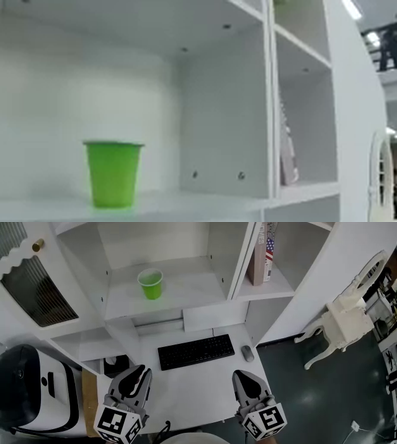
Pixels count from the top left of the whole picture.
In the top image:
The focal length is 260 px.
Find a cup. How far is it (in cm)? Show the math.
Pixel: (114, 172)
Edges: (89, 175), (137, 175)
Apparent size = 137 - 89 = 48 px
Actual size ≈ 5.5 cm
Depth = focal length · actual size / apparent size = 260 · 5.5 / 48 = 29.8 cm
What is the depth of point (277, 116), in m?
0.427
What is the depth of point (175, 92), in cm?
57.7
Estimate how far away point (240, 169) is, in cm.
44.7
